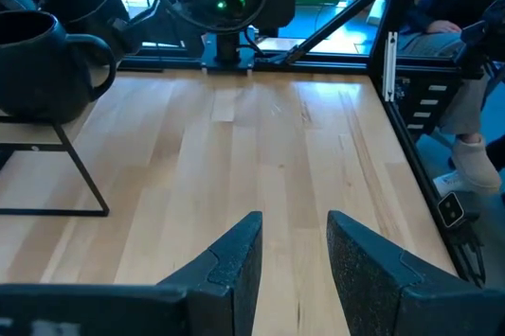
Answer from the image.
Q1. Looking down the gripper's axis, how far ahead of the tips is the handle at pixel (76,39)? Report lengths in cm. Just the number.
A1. 26.9

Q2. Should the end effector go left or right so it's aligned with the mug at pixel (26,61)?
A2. left

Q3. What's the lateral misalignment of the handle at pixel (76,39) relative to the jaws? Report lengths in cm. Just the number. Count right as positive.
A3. -22.1

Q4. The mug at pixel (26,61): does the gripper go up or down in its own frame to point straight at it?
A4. up

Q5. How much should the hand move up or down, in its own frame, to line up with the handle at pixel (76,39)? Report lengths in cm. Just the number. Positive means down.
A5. -7.6

